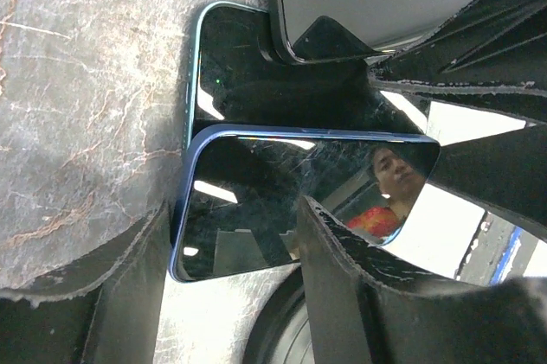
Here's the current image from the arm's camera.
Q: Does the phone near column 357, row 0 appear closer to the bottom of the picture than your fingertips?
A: No.
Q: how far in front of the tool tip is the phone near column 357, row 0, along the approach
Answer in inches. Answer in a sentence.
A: Looking down the gripper's axis, the fingertips are behind the phone near column 357, row 0 by 3.4in.
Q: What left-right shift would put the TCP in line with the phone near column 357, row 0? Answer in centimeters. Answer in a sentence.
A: To be in line with the phone near column 357, row 0, the fingertips should slide 5.5cm right.
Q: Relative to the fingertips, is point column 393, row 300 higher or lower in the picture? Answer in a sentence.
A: Point column 393, row 300 is lower in the picture.
